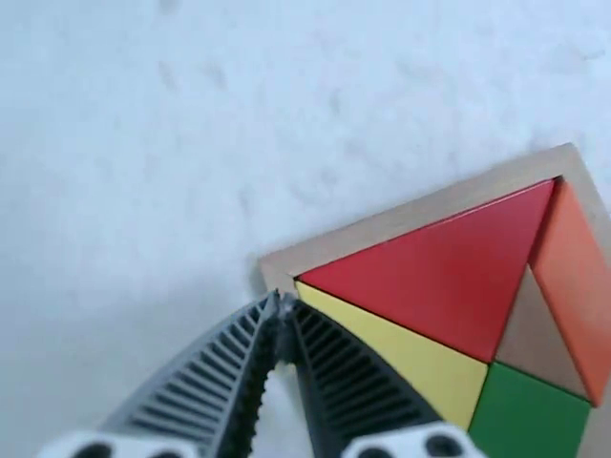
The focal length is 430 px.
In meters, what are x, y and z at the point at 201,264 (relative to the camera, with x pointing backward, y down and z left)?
(-0.139, 0.013, 0.030)

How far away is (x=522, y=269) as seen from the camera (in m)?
0.14

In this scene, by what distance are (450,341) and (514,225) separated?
42 mm

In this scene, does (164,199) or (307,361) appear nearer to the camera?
(307,361)

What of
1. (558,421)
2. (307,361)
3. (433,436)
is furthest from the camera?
(558,421)

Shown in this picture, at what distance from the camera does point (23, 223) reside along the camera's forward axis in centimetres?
13.9

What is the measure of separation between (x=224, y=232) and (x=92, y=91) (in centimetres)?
6.4

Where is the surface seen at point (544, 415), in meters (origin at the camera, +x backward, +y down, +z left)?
(-0.129, 0.057, -0.074)

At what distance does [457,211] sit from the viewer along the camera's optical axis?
0.14 m

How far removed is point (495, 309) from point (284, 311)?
0.217 ft

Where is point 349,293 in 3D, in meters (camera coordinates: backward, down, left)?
(-0.132, 0.021, -0.017)

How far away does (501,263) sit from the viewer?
0.14m

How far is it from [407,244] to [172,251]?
7.4 cm

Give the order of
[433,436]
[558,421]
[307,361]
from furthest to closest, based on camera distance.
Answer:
[558,421] → [307,361] → [433,436]

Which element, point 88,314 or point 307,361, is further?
point 88,314

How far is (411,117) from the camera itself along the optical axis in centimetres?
14.8

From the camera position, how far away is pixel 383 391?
90mm

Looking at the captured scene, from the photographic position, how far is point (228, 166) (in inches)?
5.62

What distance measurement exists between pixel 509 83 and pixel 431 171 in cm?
4.3

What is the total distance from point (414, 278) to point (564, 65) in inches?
3.74

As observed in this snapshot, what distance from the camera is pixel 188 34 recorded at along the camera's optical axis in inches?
5.81

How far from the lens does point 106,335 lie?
0.443ft

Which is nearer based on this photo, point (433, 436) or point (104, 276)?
point (433, 436)
